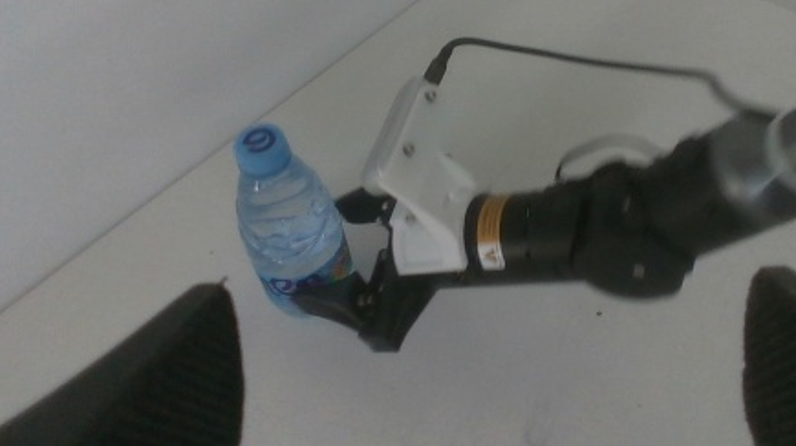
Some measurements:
- Bucketing x into two bins where bin 0 is the left half, which does the blue cap at x=258, y=145 fall in, column 0 or column 1?
- Column 0
- In an image editor, if I drag the gripper horizontally until it overlaps the bottle at x=288, y=214, which direction, right or left, do I drag?
- Left
